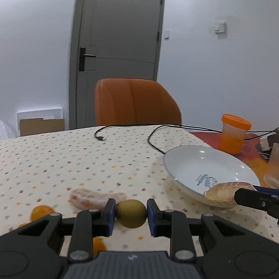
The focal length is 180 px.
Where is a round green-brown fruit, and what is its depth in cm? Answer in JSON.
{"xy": [131, 217], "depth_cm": 12.9}
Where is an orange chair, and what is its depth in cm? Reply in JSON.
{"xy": [136, 104], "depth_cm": 78.2}
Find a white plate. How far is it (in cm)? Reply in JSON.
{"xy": [184, 156], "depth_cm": 39.3}
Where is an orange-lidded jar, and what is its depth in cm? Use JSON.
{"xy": [233, 133], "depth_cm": 48.0}
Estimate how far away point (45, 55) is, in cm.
127.4
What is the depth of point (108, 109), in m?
0.627
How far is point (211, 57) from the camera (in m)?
1.010
